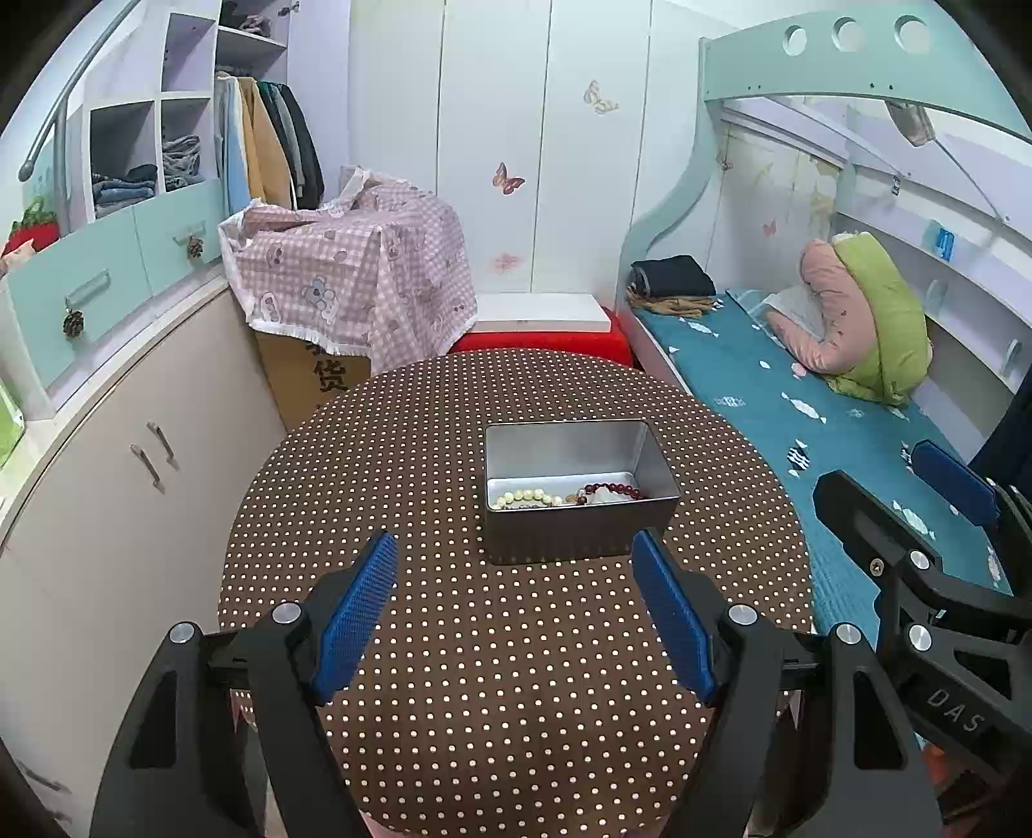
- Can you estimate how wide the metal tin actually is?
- 4.6 in
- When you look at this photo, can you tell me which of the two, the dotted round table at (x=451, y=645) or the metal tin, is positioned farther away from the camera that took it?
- The metal tin
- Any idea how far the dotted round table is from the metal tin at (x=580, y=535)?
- 4.9 in
